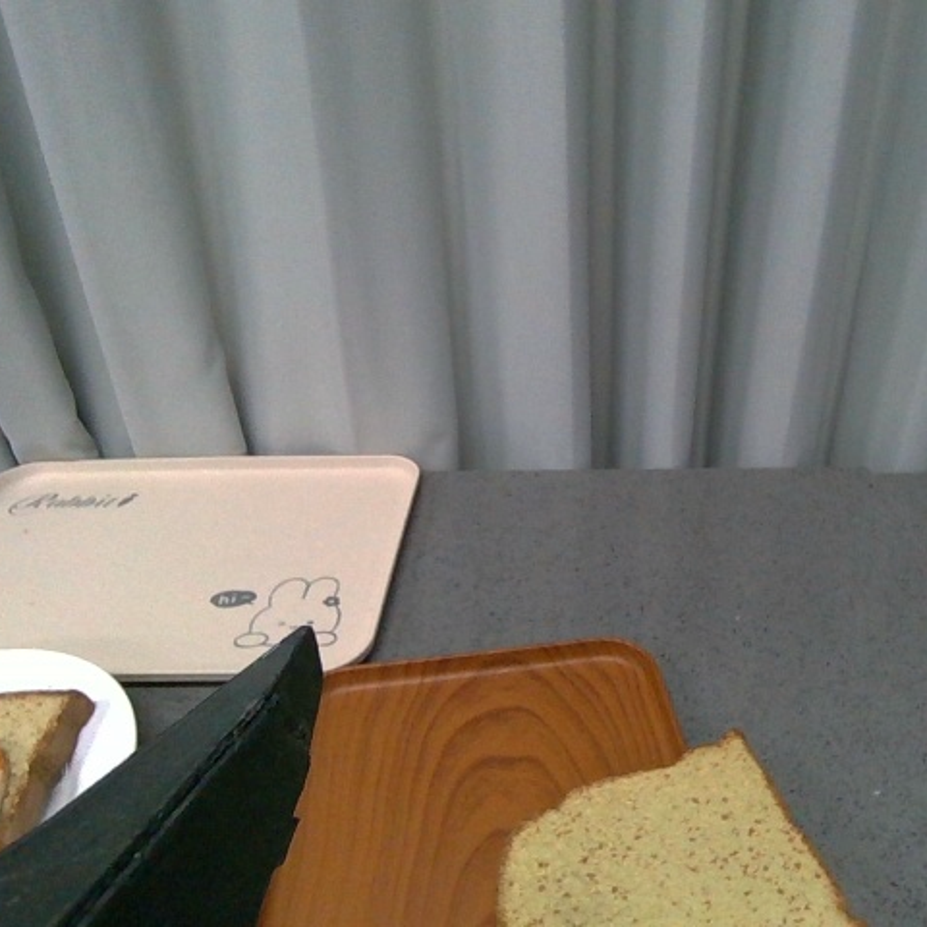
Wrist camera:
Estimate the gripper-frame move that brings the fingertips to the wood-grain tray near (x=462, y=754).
left: 63 millimeters / down: 285 millimeters / forward: 220 millimeters
